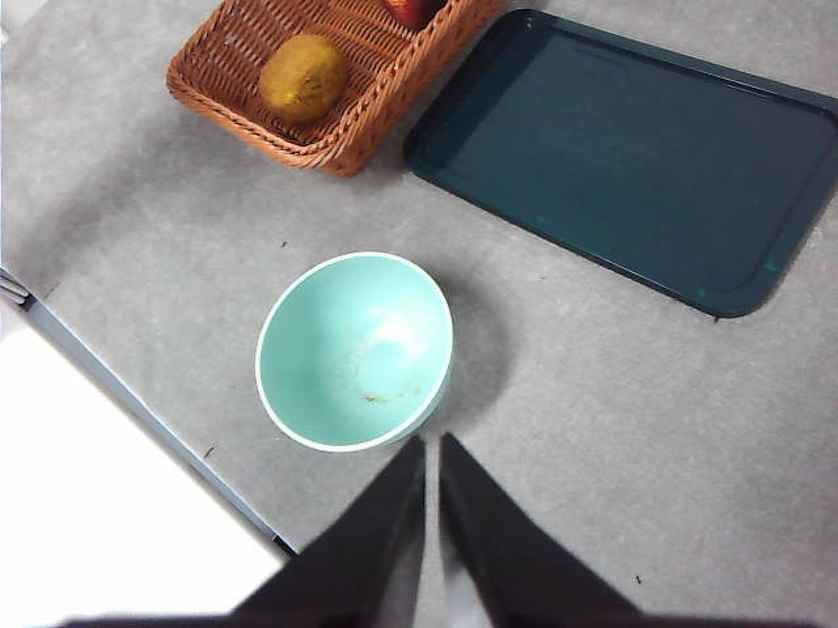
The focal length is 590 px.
Measured against the dark teal tray at (x=682, y=170), does the bowl at (x=356, y=340) sit left or right in the frame? Answer: left
The dark teal tray at (x=682, y=170) is the goal: which vertical direction on screen gets the bowl at (x=356, y=340) there? Answer: up
